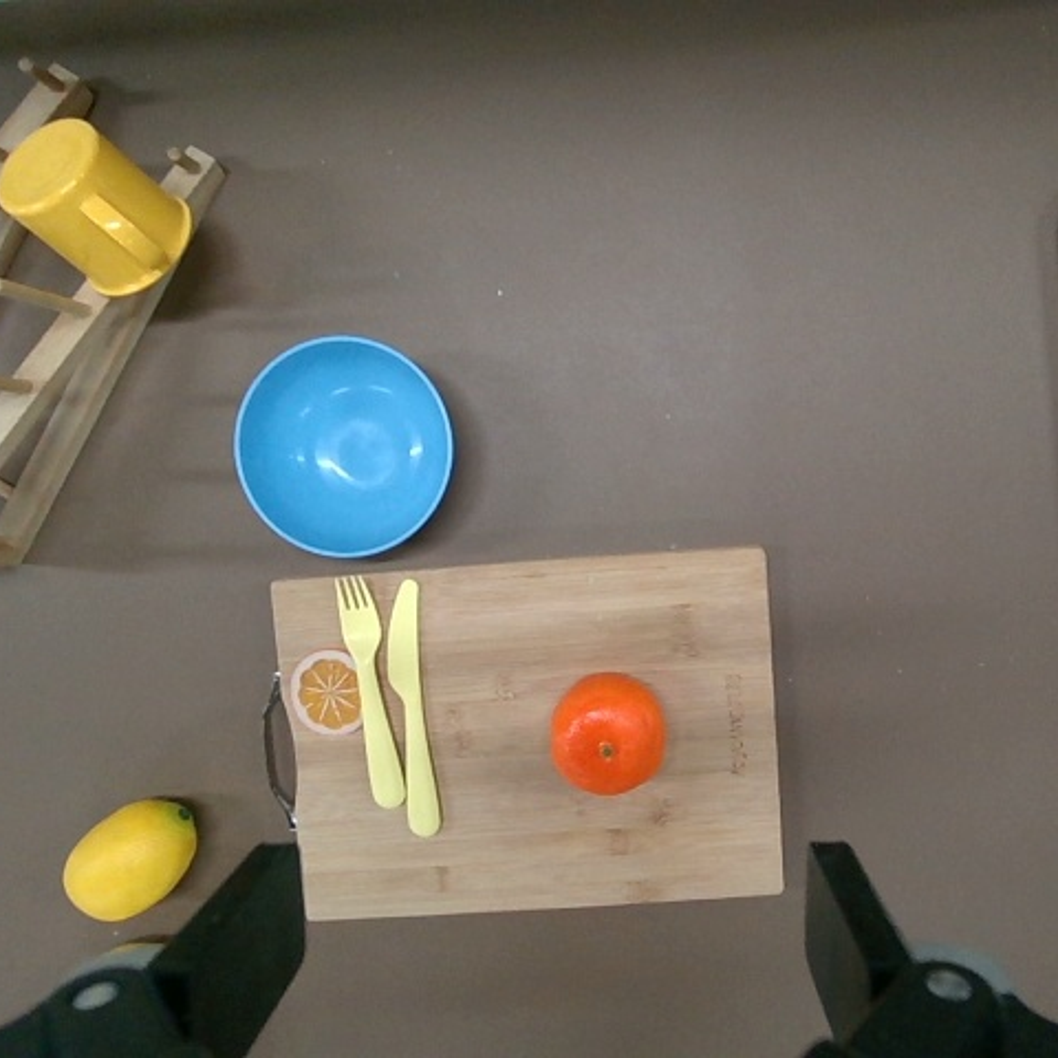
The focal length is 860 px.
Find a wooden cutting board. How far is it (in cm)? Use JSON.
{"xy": [679, 618], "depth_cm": 56.4}
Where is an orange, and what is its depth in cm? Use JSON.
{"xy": [607, 726], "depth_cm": 51.3}
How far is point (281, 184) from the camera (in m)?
0.56
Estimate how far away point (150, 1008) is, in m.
0.10
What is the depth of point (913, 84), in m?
0.55
